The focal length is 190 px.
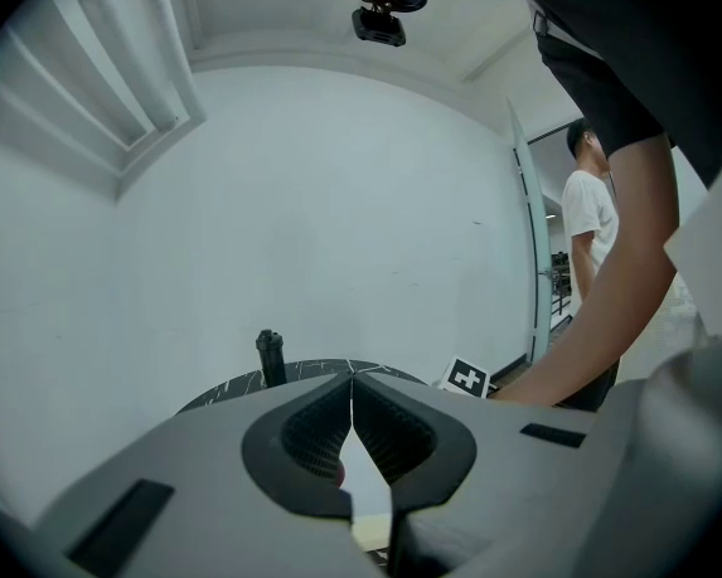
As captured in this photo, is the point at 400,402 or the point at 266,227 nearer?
the point at 400,402

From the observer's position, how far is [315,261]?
35.81 inches

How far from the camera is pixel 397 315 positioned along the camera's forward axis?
109.3cm

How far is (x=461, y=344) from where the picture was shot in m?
1.327

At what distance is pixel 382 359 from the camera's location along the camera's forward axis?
107.1 cm

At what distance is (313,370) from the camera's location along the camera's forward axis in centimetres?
71.2

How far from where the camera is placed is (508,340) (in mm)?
1596

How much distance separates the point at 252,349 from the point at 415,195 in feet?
4.150

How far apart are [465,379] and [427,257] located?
3.356 feet

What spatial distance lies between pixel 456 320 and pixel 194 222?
5.502 feet

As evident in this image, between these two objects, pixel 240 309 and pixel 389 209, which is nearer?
pixel 240 309

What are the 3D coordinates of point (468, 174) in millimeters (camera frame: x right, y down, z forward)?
(873, -919, 1287)

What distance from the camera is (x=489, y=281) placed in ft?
4.638

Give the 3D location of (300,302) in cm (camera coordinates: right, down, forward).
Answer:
(-29.3, 6.8, 89.2)

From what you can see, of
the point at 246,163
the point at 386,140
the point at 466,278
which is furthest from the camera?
the point at 466,278

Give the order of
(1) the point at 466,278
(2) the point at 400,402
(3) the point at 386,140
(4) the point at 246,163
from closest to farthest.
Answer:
(2) the point at 400,402 < (4) the point at 246,163 < (3) the point at 386,140 < (1) the point at 466,278

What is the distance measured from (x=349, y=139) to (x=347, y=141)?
0.028 metres

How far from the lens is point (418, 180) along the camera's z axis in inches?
43.64

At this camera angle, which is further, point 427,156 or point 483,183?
point 483,183

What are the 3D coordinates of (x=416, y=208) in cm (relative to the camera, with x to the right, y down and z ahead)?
(34.8, -50.1, 110.9)

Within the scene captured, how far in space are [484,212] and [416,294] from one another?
38.61 inches

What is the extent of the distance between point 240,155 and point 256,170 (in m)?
0.133

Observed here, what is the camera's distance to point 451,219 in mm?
1221
